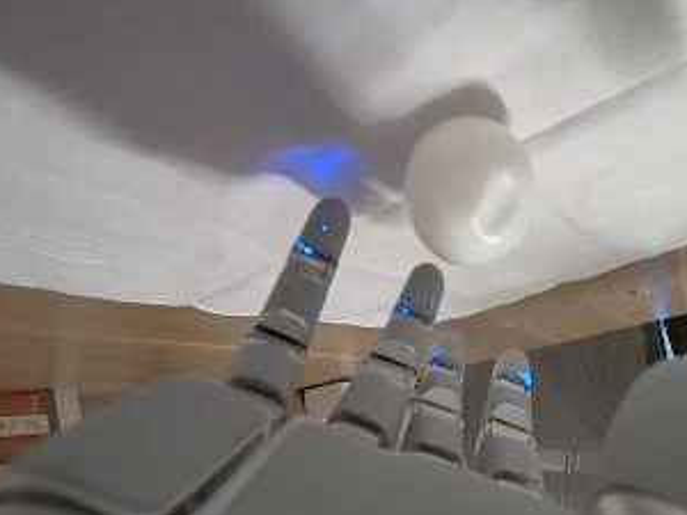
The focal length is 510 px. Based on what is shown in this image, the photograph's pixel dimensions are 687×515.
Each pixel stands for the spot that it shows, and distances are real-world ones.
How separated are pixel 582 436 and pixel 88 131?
179.0cm

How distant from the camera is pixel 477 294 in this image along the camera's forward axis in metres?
0.35

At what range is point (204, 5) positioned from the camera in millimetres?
125

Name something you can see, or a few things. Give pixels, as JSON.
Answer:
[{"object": "egg", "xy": [472, 188]}]

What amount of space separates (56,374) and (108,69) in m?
0.36

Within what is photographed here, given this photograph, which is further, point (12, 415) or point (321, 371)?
point (321, 371)

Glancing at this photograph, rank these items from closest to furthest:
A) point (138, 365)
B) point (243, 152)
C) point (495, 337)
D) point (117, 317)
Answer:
1. point (243, 152)
2. point (117, 317)
3. point (138, 365)
4. point (495, 337)

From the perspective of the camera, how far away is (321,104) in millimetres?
155

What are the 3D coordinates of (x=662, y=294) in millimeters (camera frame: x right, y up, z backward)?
(300, -29, -431)

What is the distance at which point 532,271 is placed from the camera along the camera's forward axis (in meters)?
0.32

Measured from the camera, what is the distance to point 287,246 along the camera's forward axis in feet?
0.80

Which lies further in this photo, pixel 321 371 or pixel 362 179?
pixel 321 371

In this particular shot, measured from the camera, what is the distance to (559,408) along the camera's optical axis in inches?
65.50

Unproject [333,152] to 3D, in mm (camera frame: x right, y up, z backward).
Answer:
(-2, 31, -178)

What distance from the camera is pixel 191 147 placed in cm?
17.2

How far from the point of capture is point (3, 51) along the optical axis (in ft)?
0.45

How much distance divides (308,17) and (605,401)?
177.8cm

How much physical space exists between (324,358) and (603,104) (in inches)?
16.14
